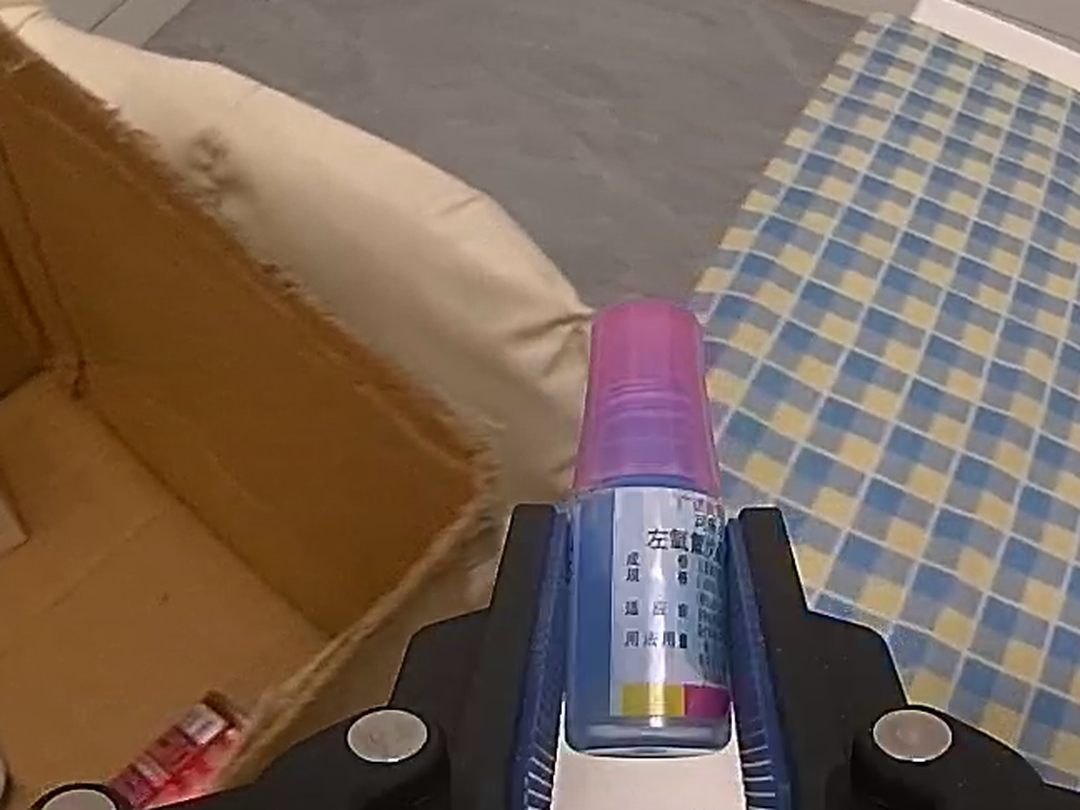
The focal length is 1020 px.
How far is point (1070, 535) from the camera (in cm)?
36.7
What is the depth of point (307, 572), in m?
0.338
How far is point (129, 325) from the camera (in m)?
0.320
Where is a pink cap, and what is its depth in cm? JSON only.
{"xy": [645, 377], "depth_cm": 13.0}
